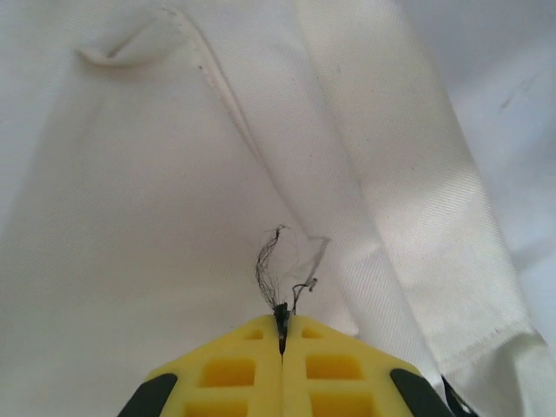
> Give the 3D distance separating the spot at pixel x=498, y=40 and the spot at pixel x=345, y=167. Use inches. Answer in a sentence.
The 3D distance between the spot at pixel x=498, y=40 and the spot at pixel x=345, y=167 comes to 4.4 in.
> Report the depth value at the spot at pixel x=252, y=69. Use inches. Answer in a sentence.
Along the camera's viewing axis, the spot at pixel x=252, y=69 is 4.8 in out.
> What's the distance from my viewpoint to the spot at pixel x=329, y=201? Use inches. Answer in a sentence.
The range from the camera to the spot at pixel x=329, y=201 is 5.1 in.
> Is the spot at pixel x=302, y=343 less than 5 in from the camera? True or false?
True
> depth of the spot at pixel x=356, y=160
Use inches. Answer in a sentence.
The depth of the spot at pixel x=356, y=160 is 5.2 in.
